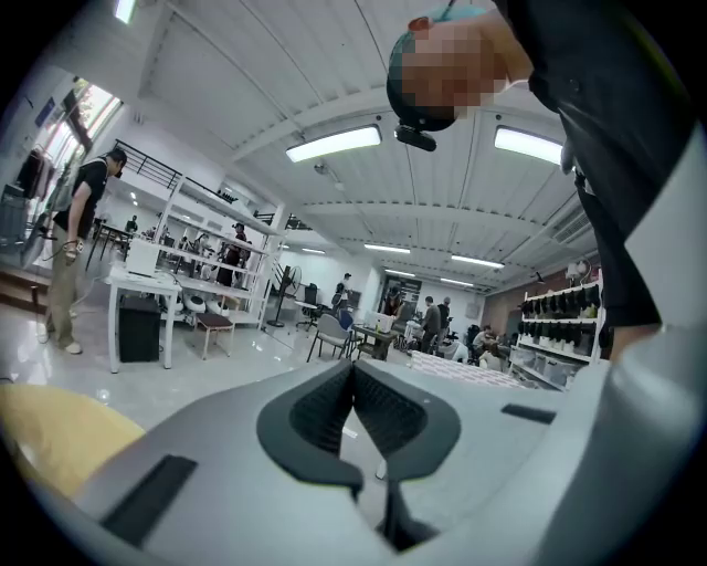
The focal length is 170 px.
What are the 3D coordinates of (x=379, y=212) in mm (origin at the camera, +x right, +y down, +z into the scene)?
(560, -1275, 3057)

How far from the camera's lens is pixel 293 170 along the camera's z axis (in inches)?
100.40

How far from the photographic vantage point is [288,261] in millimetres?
5156

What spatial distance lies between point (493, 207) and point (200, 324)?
193.39 inches

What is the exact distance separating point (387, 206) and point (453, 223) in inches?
53.68

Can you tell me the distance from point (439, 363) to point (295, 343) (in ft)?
8.118

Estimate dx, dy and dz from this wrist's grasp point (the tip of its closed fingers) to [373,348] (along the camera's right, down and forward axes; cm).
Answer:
(38.3, 109.9, 252.0)

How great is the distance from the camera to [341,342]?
2148mm

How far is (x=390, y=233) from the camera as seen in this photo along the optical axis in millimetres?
4225

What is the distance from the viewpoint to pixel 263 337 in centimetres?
259.2

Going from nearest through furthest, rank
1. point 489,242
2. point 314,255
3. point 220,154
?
point 220,154 → point 489,242 → point 314,255

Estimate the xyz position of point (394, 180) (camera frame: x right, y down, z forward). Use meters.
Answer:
(0.684, -1.510, 2.304)

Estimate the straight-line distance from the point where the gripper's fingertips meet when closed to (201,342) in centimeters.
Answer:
251.3

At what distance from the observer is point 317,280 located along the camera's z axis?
4.942 m

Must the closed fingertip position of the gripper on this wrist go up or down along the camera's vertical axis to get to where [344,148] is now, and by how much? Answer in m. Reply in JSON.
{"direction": "up", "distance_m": 1.407}

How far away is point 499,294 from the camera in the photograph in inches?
173.43

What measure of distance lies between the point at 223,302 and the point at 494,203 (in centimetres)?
407.1

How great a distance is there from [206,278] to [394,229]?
5887 mm

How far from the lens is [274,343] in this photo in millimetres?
2522

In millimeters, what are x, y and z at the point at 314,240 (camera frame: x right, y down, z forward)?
(-1060, -1145, 4805)

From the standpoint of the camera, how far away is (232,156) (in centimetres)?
212.0

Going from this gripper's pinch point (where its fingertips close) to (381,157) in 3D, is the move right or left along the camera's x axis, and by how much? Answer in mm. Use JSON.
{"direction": "right", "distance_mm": 406}

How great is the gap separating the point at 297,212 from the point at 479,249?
4.501 meters

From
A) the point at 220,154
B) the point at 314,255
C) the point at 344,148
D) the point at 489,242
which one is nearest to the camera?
the point at 344,148

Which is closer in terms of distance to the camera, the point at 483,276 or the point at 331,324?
the point at 331,324
